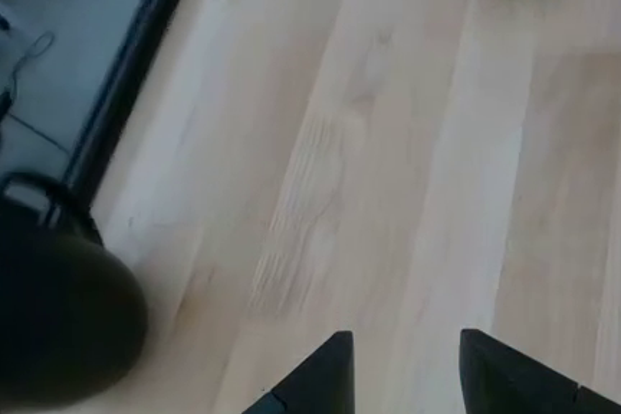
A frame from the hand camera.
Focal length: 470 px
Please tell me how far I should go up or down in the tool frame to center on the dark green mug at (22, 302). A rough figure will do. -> down: 0.03 metres
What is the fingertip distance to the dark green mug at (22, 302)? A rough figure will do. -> roughly 0.19 metres
